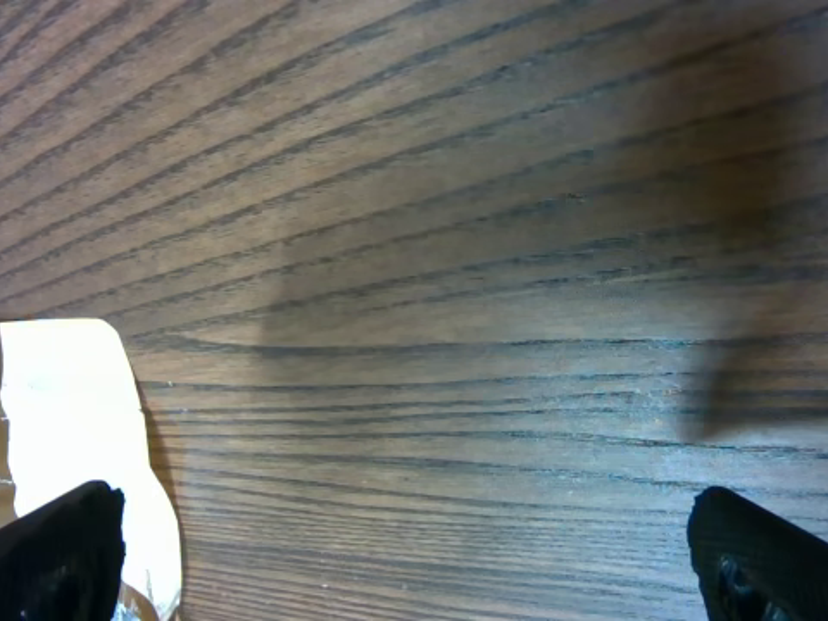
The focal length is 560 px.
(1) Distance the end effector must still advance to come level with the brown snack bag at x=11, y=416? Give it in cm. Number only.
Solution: 6.3
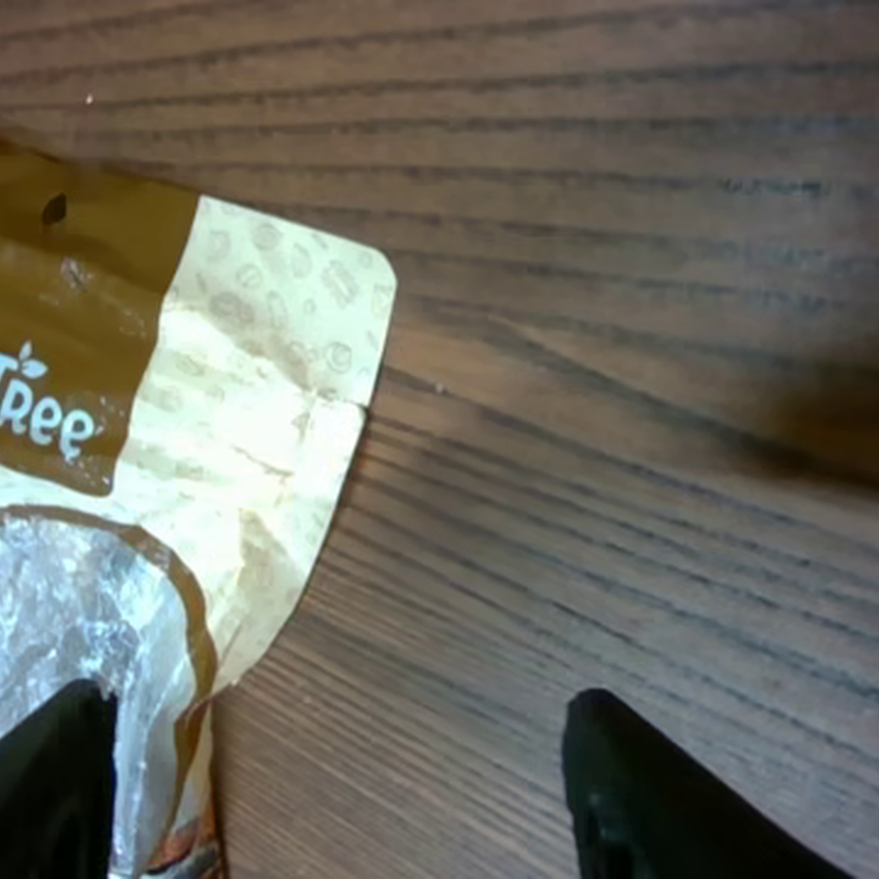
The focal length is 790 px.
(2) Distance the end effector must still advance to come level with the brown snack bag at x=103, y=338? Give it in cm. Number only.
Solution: 7.9
